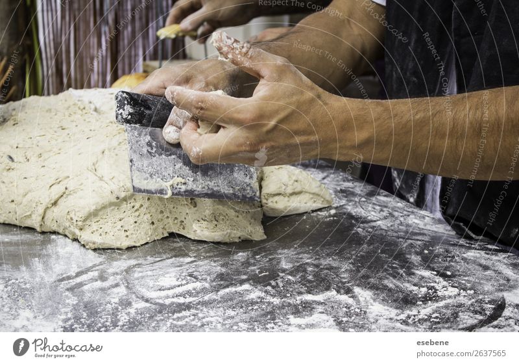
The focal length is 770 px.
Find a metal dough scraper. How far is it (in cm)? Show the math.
Position in the image: (172, 160)
Edge pixels: (115, 113), (258, 200)
Apparent size = √((258 - 115)² + (200 - 113)²) = 167 px
True size ≈ 15.7 cm
Distance = focal length × true size / apparent size = 770 × 15.7 / 167 = 72.4 cm
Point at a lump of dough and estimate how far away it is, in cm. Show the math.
Position in the image: (291, 192)
Edge pixels: (261, 187), (332, 199)
Apparent size = √((332 - 261)² + (199 - 187)²) = 72 px
True size ≈ 7.8 cm
Distance = focal length × true size / apparent size = 770 × 7.8 / 72 = 83.4 cm
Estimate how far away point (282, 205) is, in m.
0.825
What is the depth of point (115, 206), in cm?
75.6
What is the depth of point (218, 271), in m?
0.698
